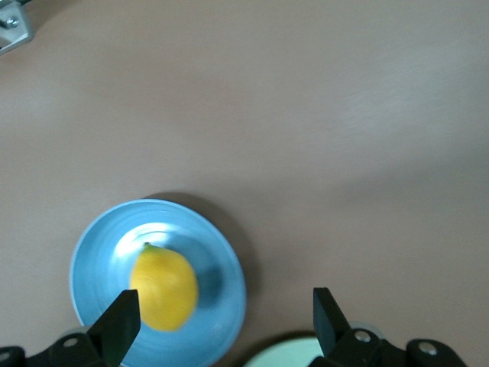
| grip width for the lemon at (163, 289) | 6.5 cm. |
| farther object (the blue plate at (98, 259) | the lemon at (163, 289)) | The blue plate. |
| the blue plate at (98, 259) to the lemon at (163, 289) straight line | 10.2 cm. |
